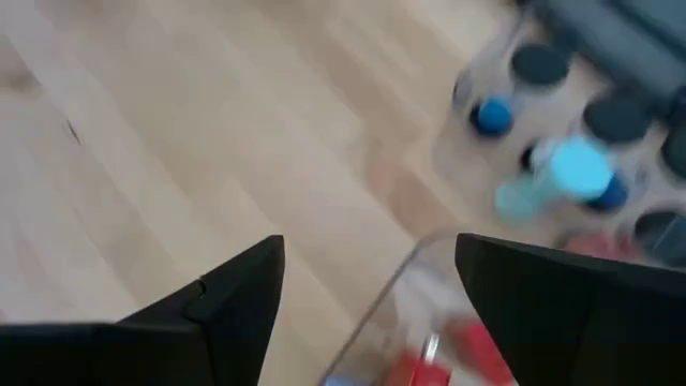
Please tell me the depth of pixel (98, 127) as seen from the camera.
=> Pixel (98, 127) appears at a camera distance of 14.3 inches.
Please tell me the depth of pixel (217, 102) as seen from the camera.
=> Pixel (217, 102) appears at a camera distance of 14.7 inches.
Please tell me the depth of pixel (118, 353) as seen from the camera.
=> Pixel (118, 353) appears at a camera distance of 1.6 inches.
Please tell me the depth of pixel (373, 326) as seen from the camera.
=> Pixel (373, 326) appears at a camera distance of 12.5 inches.
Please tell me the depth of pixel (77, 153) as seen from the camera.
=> Pixel (77, 153) appears at a camera distance of 14.0 inches.
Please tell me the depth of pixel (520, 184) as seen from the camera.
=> Pixel (520, 184) appears at a camera distance of 12.8 inches.
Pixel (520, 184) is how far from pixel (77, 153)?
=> Going straight from pixel (77, 153) to pixel (520, 184) covers 17.4 inches.
